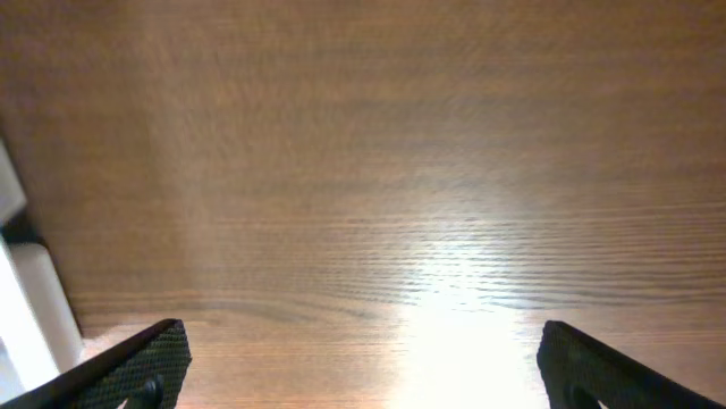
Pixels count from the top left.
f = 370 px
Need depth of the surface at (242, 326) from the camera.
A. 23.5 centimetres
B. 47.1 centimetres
A
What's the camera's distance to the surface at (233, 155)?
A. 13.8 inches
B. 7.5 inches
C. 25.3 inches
B
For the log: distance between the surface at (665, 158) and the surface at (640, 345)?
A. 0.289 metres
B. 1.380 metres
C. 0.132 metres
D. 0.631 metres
C
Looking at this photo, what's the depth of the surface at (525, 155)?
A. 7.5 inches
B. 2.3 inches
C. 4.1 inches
A
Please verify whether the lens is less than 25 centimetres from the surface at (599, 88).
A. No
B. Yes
B
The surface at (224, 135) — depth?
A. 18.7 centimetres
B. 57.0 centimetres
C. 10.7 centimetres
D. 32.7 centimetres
A
